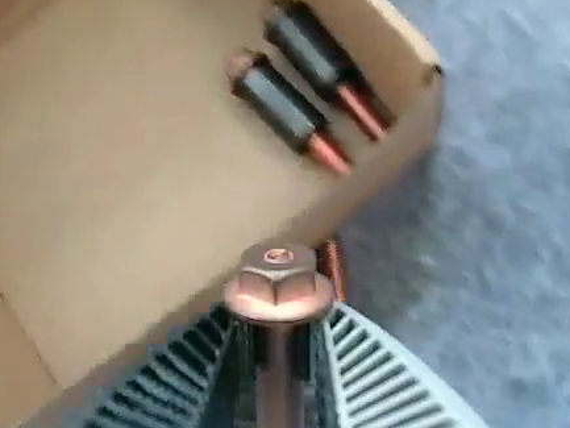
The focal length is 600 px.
Depth-wise, of the surface at [508, 374] and the surface at [304, 372], the nearer is the surface at [304, 372].
Taking depth into account, the copper bolt at pixel [277, 291] and the surface at [269, 169] are 4.7 in apart.
Checking the surface at [281, 38] against the copper bolt at pixel [277, 291], the farther from the camera turns out to be the surface at [281, 38].
The picture puts the surface at [281, 107] at a depth of 8.4 in.
From the viewpoint of this photo, the surface at [445, 103] is 8.8 in away.
